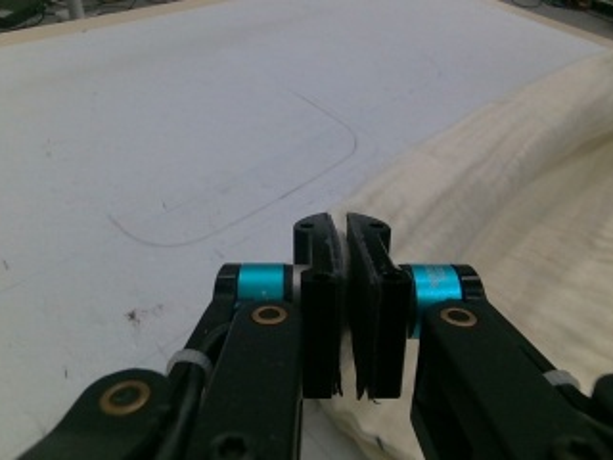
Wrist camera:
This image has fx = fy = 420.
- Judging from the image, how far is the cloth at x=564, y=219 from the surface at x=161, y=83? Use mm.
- 250 mm
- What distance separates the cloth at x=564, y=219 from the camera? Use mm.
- 217 mm
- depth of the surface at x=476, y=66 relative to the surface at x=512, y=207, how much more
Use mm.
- 128 mm
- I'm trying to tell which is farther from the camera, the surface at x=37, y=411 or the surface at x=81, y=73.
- The surface at x=81, y=73
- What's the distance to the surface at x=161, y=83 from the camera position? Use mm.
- 268 mm
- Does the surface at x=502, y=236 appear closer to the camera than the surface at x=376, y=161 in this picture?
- Yes
